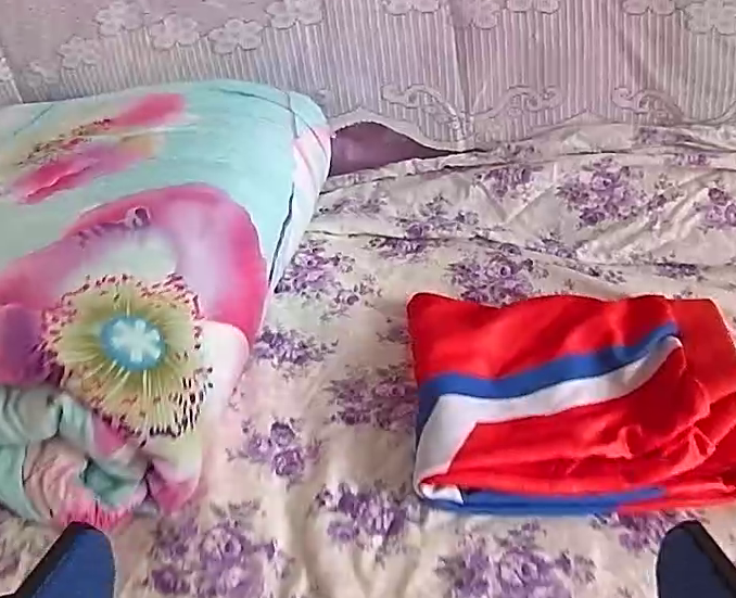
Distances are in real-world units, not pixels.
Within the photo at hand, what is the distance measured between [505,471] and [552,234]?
0.916ft

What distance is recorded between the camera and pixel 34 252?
0.37 m

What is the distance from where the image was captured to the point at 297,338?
49.3 centimetres

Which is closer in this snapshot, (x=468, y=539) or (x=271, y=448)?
(x=468, y=539)

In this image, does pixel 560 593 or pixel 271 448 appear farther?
pixel 271 448

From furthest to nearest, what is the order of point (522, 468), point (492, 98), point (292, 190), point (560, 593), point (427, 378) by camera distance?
point (492, 98), point (292, 190), point (427, 378), point (522, 468), point (560, 593)

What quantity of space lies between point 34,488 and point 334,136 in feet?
1.54

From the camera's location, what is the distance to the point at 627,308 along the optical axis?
0.44 meters

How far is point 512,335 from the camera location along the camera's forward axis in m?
0.44

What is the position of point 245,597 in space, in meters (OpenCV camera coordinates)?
(-0.061, 0.147, 0.304)

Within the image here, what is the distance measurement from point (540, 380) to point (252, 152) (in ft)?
0.90

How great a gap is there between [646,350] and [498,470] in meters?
0.14

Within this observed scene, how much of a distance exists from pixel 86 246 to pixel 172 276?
0.06 metres

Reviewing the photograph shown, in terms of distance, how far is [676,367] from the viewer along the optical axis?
15.23 inches

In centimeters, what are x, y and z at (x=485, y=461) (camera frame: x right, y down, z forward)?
(6.2, 8.6, 34.3)

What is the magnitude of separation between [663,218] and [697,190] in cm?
4.5

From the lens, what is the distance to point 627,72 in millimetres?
564

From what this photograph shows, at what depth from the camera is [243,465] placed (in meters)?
0.37

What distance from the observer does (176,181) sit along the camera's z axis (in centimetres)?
44.2

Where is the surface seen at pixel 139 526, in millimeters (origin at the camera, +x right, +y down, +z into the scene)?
(-124, 121, 330)

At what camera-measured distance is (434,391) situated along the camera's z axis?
387 millimetres

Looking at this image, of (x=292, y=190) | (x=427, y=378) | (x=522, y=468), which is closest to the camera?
(x=522, y=468)
